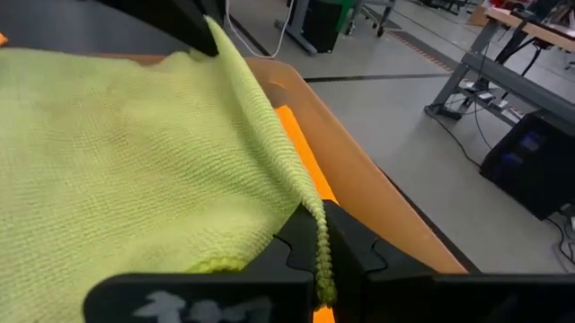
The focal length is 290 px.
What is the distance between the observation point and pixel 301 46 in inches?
95.59

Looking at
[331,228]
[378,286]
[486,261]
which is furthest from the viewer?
[486,261]

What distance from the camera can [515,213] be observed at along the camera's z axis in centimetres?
179.8

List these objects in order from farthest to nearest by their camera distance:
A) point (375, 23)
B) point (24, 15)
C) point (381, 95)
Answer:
point (375, 23) > point (381, 95) > point (24, 15)

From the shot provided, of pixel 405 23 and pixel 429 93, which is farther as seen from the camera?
pixel 405 23

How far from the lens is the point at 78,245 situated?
0.116 metres

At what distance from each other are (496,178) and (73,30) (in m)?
2.383

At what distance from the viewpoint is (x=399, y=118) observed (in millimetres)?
2086

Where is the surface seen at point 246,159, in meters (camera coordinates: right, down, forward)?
(-0.020, -0.002, 0.140)

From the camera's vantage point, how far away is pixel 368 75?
2.393 m

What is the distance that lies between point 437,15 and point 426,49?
1202 mm

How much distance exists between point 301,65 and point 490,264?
171.6 cm

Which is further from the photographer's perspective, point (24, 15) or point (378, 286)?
point (24, 15)

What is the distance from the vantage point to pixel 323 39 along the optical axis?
2520 millimetres

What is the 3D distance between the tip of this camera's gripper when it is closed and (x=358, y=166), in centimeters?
9.4

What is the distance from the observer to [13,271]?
4.16 inches

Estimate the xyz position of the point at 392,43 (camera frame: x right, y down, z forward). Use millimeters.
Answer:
(1085, -1254, 3036)

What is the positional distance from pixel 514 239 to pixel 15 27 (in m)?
2.128

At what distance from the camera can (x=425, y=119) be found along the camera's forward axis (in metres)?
2.185

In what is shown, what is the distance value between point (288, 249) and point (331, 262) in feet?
0.077

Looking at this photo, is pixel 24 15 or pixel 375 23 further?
pixel 375 23

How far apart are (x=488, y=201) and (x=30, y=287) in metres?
2.161

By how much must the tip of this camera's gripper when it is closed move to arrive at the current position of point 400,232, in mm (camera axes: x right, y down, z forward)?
(54, 22, 58)

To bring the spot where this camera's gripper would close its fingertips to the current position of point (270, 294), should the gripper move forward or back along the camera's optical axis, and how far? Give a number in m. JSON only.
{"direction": "back", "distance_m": 0.074}

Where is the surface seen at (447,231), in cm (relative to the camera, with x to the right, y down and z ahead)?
(84.0, 35.9, 152.6)

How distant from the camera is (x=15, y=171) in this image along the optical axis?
0.415ft

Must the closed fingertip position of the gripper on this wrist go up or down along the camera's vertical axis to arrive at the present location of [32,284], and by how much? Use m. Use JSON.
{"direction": "down", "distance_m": 0.026}
